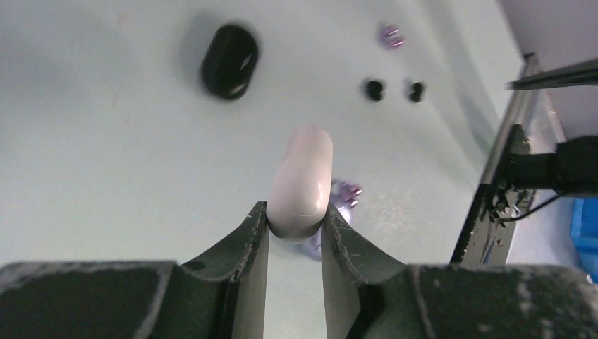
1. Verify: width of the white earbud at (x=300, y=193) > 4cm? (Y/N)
N
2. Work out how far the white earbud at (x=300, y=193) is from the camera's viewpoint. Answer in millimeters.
Maybe 116mm.
